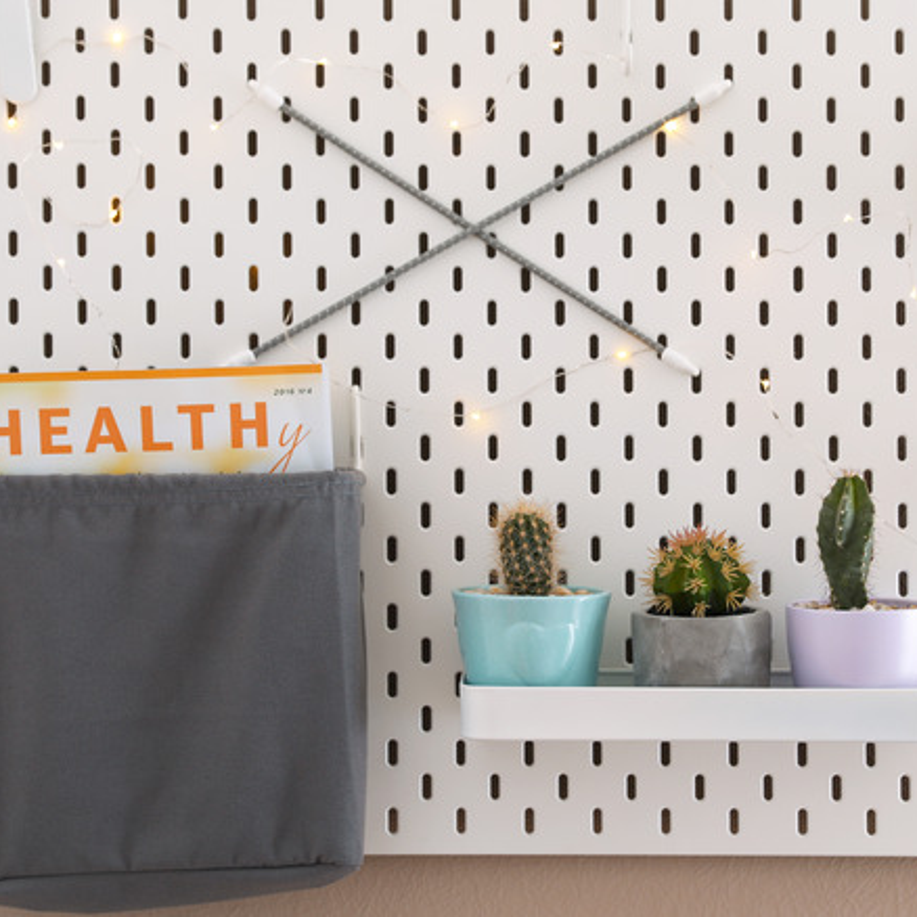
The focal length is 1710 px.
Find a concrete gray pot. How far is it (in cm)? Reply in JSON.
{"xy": [702, 650], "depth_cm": 96.2}
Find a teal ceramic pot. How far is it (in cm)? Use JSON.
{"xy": [530, 637], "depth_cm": 96.2}
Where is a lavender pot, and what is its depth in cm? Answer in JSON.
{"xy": [861, 643], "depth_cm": 95.9}
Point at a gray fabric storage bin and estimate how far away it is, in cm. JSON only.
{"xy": [139, 685], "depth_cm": 96.5}
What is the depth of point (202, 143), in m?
1.062
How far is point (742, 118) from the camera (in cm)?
105.7
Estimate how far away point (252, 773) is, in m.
0.962
